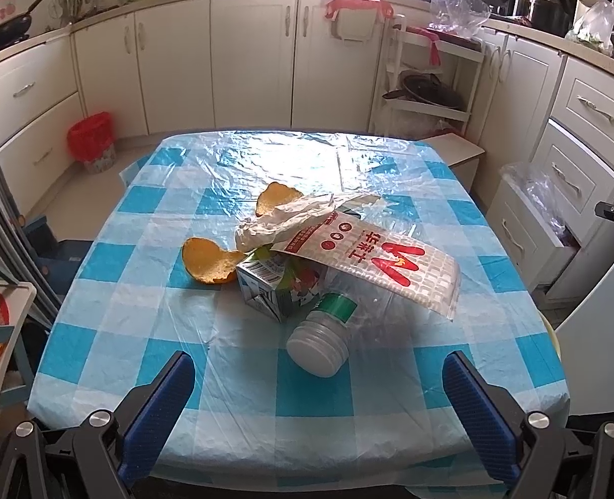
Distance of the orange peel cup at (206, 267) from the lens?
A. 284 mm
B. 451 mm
A.
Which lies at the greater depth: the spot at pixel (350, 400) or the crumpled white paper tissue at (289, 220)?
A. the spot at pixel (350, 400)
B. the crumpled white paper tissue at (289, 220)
B.
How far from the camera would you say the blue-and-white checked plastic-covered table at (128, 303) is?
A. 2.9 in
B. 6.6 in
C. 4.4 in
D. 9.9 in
D.
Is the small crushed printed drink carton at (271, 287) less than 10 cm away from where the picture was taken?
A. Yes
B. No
B.
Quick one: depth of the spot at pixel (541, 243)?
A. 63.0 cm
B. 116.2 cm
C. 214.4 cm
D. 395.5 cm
A.
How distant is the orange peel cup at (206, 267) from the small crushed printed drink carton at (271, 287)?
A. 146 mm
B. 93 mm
B.
